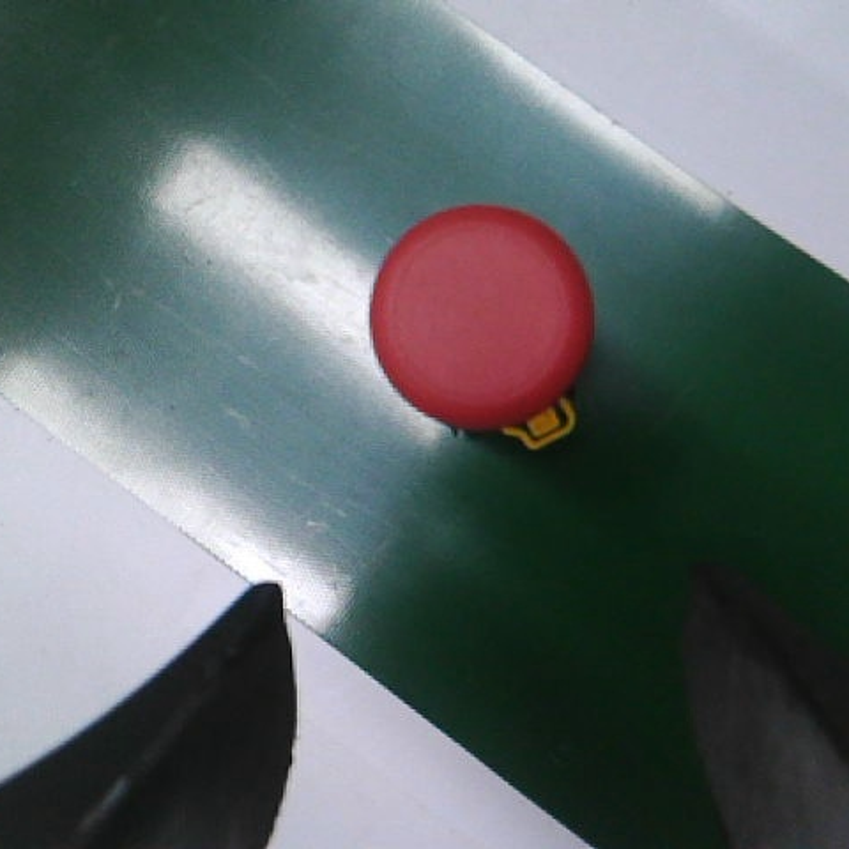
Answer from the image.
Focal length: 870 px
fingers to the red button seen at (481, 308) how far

53 mm

